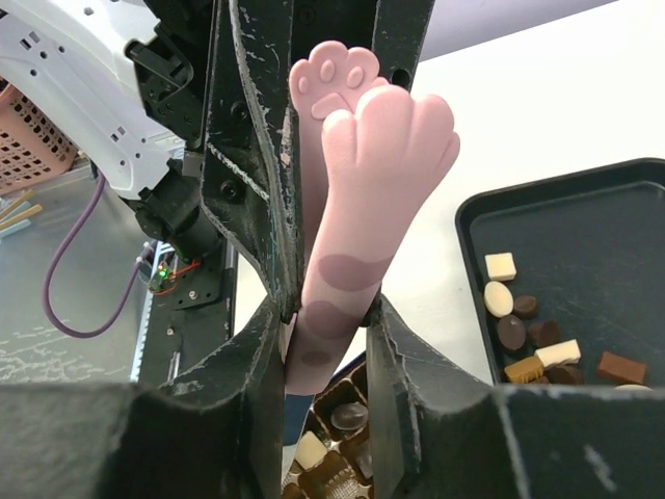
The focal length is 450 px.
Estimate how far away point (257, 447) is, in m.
0.071
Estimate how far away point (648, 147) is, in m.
0.519
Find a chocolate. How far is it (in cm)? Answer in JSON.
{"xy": [511, 327], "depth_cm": 42.5}
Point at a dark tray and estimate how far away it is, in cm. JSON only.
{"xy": [639, 270], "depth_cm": 43.9}
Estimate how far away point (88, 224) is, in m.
0.754
